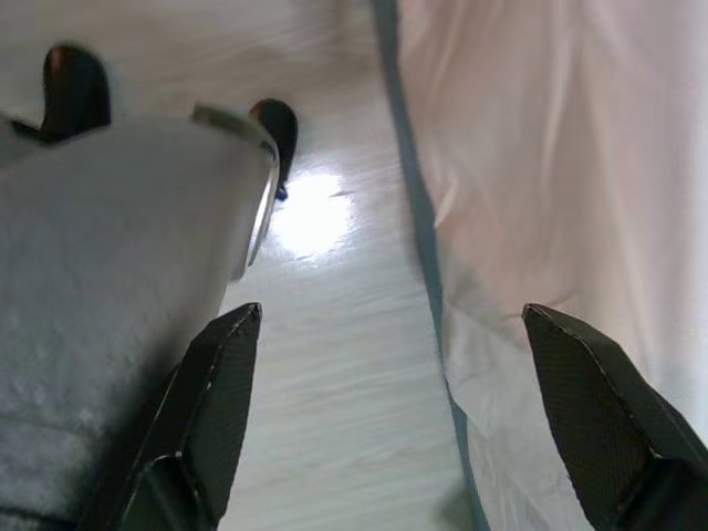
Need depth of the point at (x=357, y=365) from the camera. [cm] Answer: Somewhere near 67.1 cm.
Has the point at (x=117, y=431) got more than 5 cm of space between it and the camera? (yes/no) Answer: Yes
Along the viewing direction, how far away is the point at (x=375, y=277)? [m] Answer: I'd estimate 0.631 m.
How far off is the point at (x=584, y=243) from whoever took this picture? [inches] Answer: The point at (x=584, y=243) sits about 8.4 in away.
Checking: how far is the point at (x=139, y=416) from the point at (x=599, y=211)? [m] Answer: Best guess: 0.198 m.
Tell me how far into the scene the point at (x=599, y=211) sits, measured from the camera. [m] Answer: It's about 0.200 m away.
